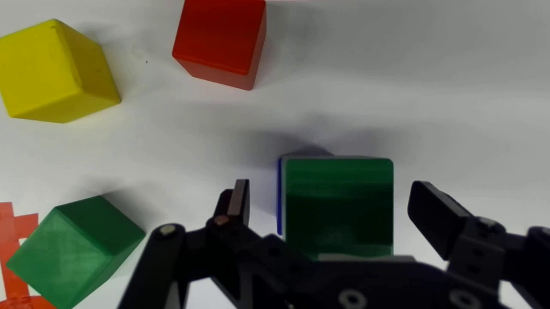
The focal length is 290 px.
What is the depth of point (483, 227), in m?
0.111
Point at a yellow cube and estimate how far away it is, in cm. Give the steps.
Pixel: (58, 87)
Edge pixels: (34, 25), (69, 121)
Size in pixels = √((69 − 34)² + (121 − 25)²) = 102 px
Real size ≈ 6.7 cm
Depth = focal length × real size / size in pixels = 290 × 6.7 / 102 = 19.0 cm
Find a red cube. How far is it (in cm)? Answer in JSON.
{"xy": [220, 37], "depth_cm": 18.4}
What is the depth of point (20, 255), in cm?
18.4
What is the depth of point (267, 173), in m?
0.234
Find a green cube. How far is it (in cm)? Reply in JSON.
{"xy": [84, 238], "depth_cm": 18.4}
